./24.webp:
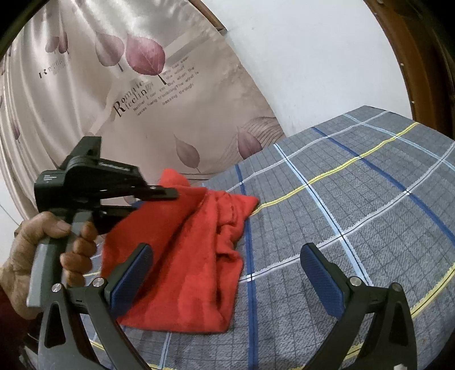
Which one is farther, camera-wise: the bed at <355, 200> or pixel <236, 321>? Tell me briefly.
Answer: The bed at <355, 200> is the more distant one.
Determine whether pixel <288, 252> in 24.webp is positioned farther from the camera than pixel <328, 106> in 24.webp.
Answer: No
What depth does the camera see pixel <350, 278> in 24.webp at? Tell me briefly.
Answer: Roughly 0.061 m.
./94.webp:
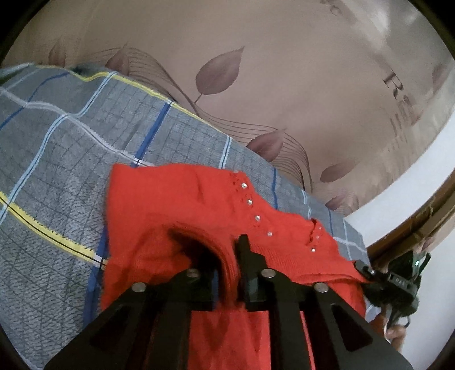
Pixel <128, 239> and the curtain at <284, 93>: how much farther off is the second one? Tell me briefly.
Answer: by 0.124 m
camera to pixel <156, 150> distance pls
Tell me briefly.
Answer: It's about 0.184 m away.
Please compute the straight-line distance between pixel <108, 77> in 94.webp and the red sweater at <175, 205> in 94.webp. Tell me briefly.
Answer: ~0.208 m
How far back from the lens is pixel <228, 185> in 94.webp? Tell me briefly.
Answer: 0.211 m or so.
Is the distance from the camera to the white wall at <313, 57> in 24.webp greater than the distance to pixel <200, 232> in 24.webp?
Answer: Yes
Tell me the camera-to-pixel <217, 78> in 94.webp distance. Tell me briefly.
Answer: Roughly 0.215 m from the viewpoint.
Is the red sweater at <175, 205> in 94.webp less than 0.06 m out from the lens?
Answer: No
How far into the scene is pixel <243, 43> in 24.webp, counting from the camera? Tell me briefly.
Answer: It's 0.289 m away.
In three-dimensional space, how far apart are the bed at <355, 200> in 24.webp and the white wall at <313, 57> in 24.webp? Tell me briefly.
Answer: ~0.355 m
